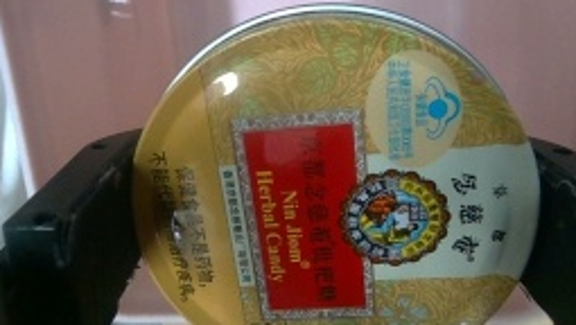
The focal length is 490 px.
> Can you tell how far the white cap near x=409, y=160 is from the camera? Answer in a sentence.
I'd need a view that shows the white cap, and this one doesn't.
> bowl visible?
no
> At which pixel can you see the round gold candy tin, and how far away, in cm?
x=337, y=192, 8.1 centimeters
